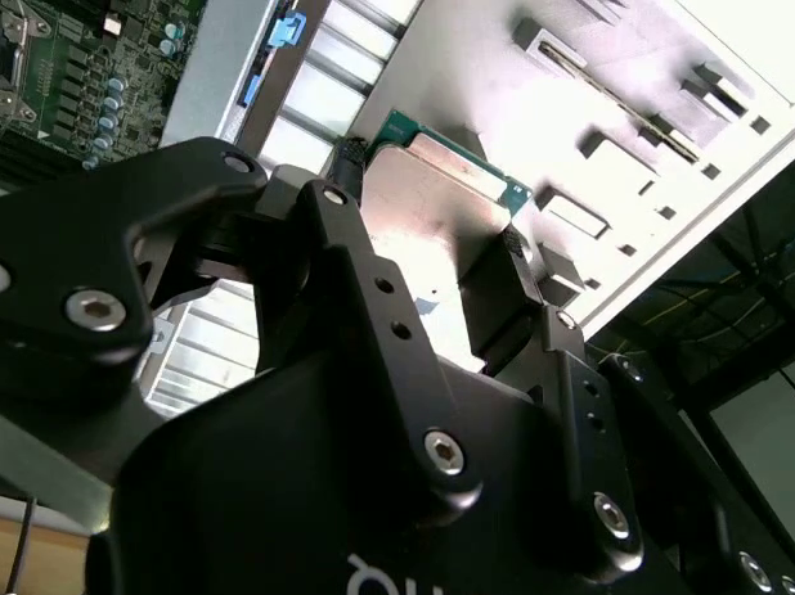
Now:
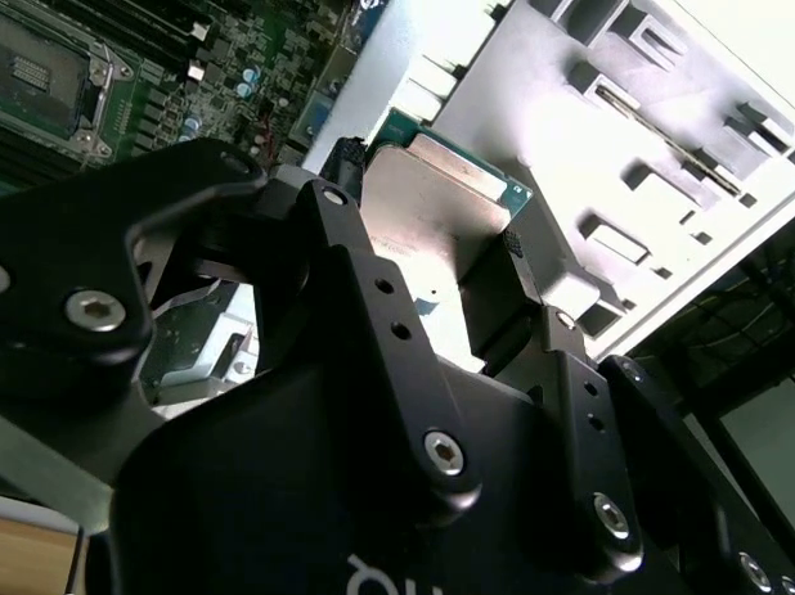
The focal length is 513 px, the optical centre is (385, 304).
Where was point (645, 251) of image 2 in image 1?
[604, 224]
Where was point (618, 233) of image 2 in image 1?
[575, 205]
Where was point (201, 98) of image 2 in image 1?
[125, 57]
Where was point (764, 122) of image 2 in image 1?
[720, 83]
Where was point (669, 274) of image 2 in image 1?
[633, 251]
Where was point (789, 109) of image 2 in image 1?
[745, 69]
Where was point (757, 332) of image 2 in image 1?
[748, 326]
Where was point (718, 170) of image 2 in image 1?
[674, 136]
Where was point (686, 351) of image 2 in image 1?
[677, 346]
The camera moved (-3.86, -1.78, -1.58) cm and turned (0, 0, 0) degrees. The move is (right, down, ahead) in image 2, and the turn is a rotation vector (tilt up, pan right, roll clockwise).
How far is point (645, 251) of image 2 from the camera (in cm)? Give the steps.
Match in image 1: (604, 224)
Lens distortion: small
With the camera's turn undone = (604, 224) rotated by (0, 0, 0) degrees = (604, 224)
Parallax in x = 604 - 645 = -41 px
Pixels from centre = 604 - 385 = 219 px
Depth = (focal length * move right - pixels from centre * move ahead) / parallax = (513 * (-3.86) - 219 * (-1.58)) / (-41) = (-1980.18 - (-346.02)) / (-41) = -1634.16 / (-41) = 39.9 cm
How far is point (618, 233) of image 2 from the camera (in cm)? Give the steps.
Match in image 1: (575, 205)
Lens distortion: small
With the camera's turn undone = (575, 205) rotated by (0, 0, 0) degrees = (575, 205)
Parallax in x = 575 - 618 = -43 px
Pixels from centre = 575 - 385 = 190 px
Depth = (focal length * move right - pixels from centre * move ahead) / parallax = (513 * (-3.86) - 190 * (-1.58)) / (-43) = (-1980.18 - (-300.2)) / (-43) = -1679.98 / (-43) = 39.1 cm
